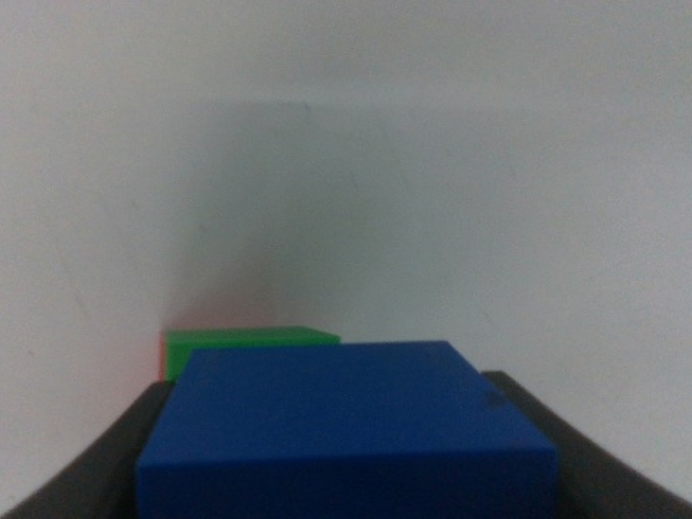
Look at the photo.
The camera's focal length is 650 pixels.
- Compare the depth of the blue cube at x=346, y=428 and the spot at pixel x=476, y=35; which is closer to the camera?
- the blue cube at x=346, y=428
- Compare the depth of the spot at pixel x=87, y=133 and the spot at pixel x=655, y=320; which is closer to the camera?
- the spot at pixel x=87, y=133
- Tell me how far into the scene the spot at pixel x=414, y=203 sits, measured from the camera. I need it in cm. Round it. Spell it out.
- thirty-one centimetres
